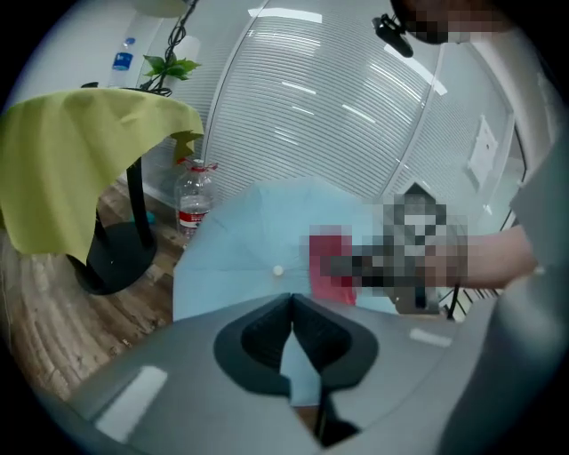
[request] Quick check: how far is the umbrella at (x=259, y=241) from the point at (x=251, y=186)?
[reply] 269 mm
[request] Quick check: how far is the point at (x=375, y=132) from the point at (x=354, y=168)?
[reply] 240 mm
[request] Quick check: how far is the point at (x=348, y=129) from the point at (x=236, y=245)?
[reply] 782 mm
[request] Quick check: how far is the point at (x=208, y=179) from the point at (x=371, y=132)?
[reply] 968 mm
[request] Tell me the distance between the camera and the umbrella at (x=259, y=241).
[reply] 343 mm
